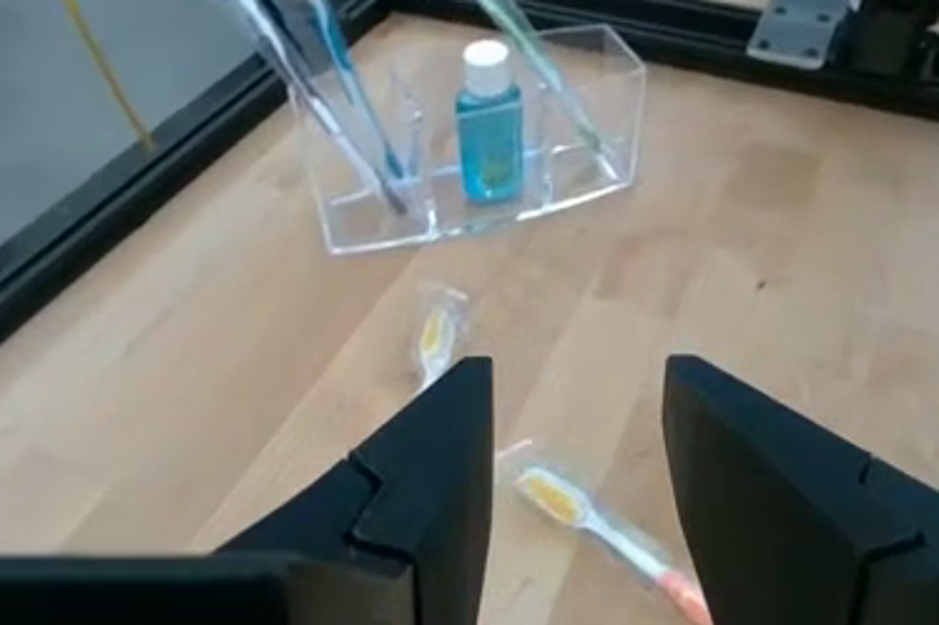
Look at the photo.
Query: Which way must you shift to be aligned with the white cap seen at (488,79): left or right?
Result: left
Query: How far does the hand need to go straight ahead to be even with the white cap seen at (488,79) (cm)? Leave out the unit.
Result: 31.6
